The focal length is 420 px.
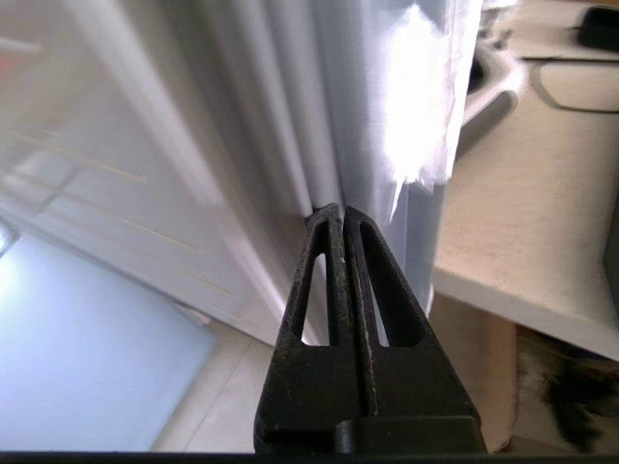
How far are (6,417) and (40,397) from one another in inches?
2.25

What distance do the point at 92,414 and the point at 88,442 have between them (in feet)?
0.22

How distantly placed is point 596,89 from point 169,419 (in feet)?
3.90

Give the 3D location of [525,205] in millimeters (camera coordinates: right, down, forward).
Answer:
(173, -21, 335)

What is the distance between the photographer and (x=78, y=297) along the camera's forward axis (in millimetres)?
752

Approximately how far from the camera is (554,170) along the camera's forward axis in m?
0.35

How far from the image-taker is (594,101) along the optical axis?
380 millimetres

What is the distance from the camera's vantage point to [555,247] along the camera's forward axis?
31.1cm

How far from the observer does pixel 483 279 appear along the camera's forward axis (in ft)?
1.01

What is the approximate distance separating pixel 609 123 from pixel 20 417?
93.5cm

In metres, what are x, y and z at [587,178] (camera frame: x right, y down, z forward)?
(0.226, -0.043, 0.338)

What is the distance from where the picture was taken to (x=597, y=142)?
1.163 ft

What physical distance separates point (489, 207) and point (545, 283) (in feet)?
0.24

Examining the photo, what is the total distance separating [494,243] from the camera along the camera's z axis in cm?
32.2

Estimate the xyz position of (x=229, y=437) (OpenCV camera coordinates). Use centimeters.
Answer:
(-21.3, 54.5, 109.0)

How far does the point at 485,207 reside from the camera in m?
0.34

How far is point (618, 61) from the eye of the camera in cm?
39.5

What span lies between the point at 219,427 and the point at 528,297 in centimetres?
102.4
